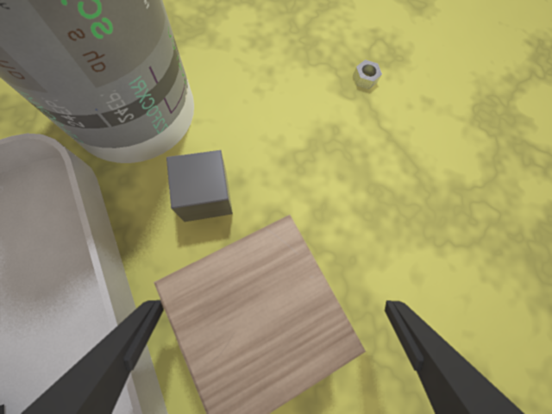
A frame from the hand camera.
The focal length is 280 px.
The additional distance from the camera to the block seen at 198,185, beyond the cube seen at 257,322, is 3.4 cm.
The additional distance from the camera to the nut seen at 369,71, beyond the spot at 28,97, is 6.7 cm.
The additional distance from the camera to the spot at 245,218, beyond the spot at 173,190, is 2.2 cm.
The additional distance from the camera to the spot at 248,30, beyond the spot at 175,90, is 4.7 cm.
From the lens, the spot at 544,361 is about 12.6 cm away.
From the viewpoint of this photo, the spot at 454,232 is 14.0 cm away.
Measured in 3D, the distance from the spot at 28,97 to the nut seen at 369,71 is 15.8 cm.
